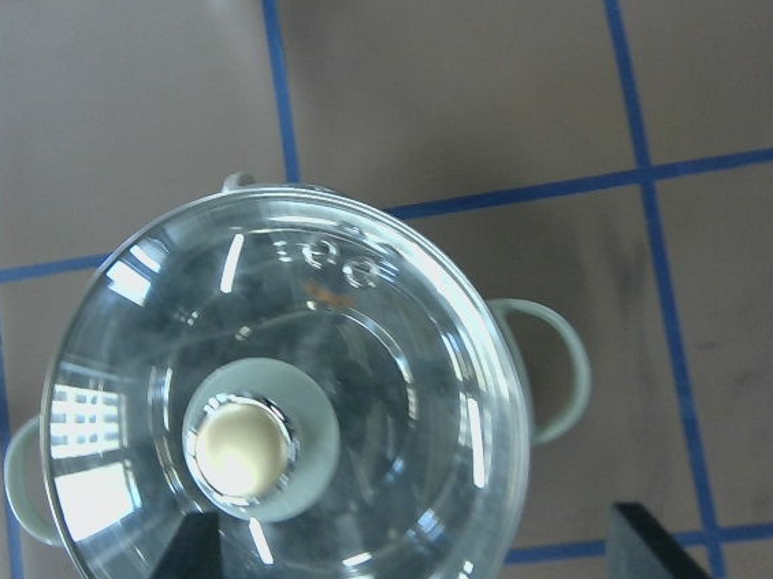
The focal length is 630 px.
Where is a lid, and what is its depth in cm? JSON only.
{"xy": [378, 409], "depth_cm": 33.7}
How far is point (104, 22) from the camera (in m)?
0.46
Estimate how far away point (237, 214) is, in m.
0.30
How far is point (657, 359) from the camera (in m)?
0.39
